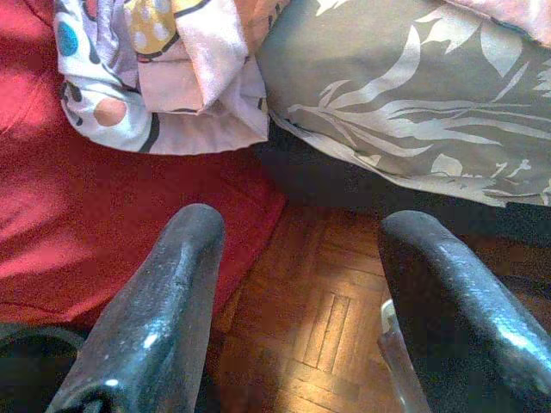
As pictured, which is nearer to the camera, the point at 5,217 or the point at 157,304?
the point at 157,304

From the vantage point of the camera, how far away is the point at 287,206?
27.35 inches

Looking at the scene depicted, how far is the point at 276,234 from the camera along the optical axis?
682mm

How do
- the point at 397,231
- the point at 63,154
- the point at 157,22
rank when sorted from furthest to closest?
the point at 63,154 → the point at 157,22 → the point at 397,231

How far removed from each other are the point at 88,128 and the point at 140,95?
0.199 feet

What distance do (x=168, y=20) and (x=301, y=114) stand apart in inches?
6.48

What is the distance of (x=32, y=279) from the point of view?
36.6cm

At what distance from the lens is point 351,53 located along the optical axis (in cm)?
28.3

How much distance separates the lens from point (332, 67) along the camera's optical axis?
0.30 m

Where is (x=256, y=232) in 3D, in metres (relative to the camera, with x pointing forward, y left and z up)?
(0.639, 0.037, -0.048)

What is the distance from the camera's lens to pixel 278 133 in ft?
1.48

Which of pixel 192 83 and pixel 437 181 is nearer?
pixel 192 83

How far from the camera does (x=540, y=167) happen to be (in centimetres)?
32.7

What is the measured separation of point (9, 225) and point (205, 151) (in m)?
0.20

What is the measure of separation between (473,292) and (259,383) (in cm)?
60.9

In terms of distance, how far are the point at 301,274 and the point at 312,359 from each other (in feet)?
0.48

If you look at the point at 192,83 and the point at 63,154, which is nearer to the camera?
the point at 192,83

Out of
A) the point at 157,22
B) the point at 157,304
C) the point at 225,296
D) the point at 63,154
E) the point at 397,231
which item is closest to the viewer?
the point at 157,304

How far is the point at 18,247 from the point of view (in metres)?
0.34

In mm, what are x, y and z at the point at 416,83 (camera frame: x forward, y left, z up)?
(284, -117, 103)

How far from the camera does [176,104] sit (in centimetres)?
31.3

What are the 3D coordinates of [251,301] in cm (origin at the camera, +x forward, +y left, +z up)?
(65.1, 4.5, -17.9)

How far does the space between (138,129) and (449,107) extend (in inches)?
11.51
